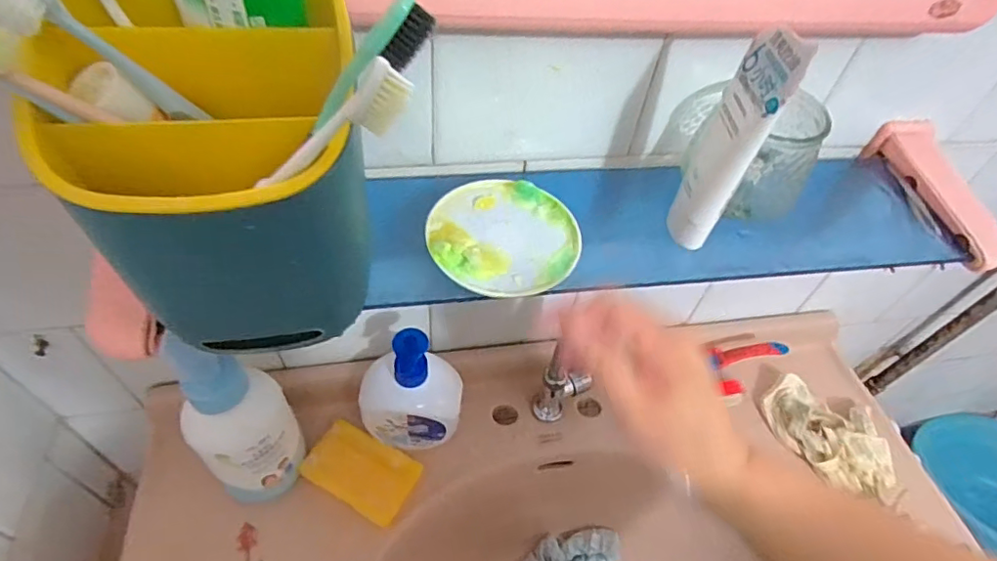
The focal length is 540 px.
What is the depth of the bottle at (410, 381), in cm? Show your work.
Endpoints: (410, 327), (410, 450)
True span ≈ 11.7 cm
Span in pixels = 450 - 327 = 123 px
Distance = focal length · true span / span in pixels = 540 · 11.7 / 123 = 51.4 cm
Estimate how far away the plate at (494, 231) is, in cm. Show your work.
Endpoints: (424, 236), (582, 237)
True span ≈ 10.6 cm
Span in pixels = √((582 - 424)² + (237 - 236)²) = 158 px
Distance = focal length · true span / span in pixels = 540 · 10.6 / 158 = 36.2 cm
